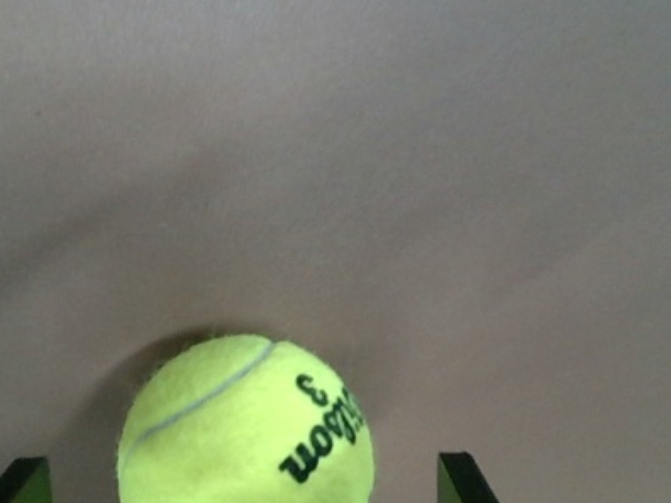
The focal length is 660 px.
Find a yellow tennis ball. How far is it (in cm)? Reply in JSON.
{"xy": [244, 466], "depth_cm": 15.2}
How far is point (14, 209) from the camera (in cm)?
17.4
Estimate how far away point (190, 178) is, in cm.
18.5
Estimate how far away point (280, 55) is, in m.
0.182
